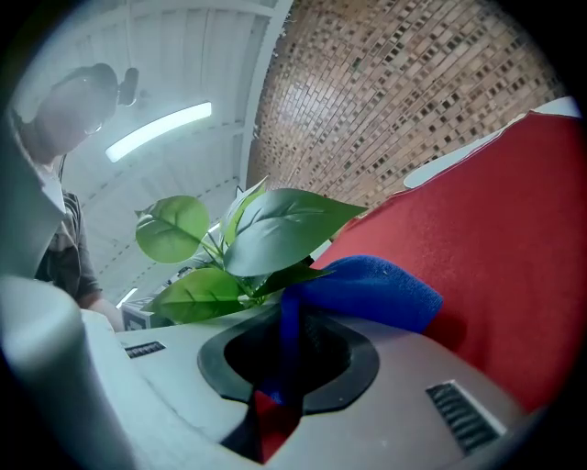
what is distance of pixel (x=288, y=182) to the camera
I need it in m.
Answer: 2.07
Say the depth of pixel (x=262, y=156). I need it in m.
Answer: 2.12
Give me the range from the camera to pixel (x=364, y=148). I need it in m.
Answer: 1.05
